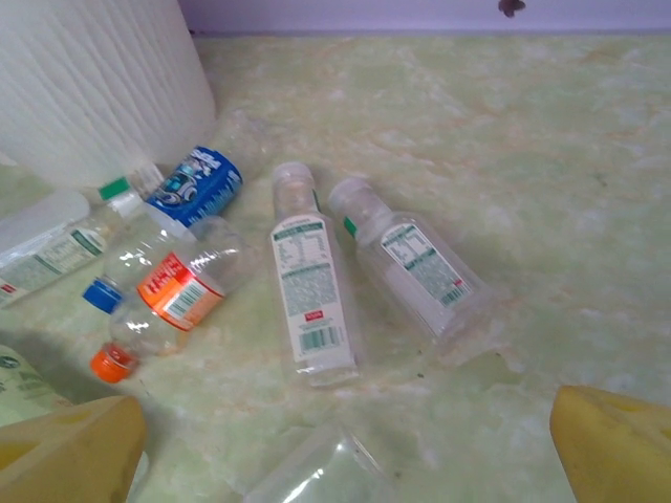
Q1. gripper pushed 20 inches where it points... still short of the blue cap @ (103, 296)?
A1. no

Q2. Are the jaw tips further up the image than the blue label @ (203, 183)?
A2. no

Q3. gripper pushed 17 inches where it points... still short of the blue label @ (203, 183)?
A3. no

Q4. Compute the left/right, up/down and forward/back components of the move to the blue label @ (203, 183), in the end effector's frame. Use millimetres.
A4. left: 125 millimetres, down: 28 millimetres, forward: 296 millimetres

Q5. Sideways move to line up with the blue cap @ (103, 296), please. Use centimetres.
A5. left: 19.8 centimetres

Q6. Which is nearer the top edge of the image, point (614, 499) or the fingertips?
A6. the fingertips

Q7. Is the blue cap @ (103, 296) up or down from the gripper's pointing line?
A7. down

